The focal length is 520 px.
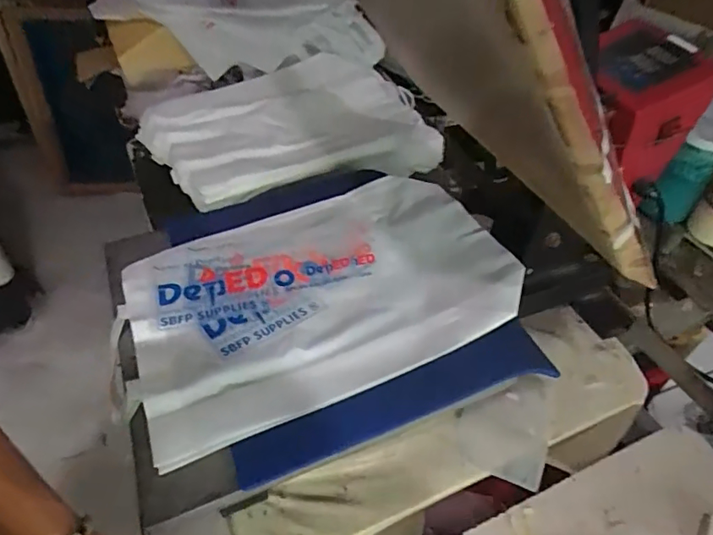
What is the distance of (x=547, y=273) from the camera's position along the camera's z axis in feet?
2.27

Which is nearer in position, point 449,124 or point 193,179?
point 193,179

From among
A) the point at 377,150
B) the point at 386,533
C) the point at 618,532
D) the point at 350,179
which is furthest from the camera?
the point at 377,150

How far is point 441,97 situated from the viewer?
3.206 feet

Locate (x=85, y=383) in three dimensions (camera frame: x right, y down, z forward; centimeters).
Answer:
(-75.7, 32.3, 145.5)

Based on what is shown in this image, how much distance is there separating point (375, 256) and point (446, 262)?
0.09 meters

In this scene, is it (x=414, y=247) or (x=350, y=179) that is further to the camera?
(x=350, y=179)

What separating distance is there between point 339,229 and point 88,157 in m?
1.33

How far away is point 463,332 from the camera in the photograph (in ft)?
1.79

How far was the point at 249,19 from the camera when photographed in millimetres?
1069

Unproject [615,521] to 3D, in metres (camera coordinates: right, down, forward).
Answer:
(0.283, 0.278, 0.566)

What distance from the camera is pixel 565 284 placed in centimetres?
70.1

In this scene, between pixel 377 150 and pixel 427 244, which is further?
pixel 377 150

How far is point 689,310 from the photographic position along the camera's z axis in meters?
0.80

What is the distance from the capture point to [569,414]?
0.64m

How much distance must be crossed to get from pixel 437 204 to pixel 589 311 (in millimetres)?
310

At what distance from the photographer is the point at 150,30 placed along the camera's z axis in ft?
3.74

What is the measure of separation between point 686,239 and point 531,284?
357mm

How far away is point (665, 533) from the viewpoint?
1.821 feet

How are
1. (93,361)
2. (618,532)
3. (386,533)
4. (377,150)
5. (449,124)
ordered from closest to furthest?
(618,532), (386,533), (377,150), (449,124), (93,361)

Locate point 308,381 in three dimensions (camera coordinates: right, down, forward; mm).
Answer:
(-48, 114, 518)

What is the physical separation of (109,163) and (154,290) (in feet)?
3.97

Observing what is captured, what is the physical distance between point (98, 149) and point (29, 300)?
1.720 ft
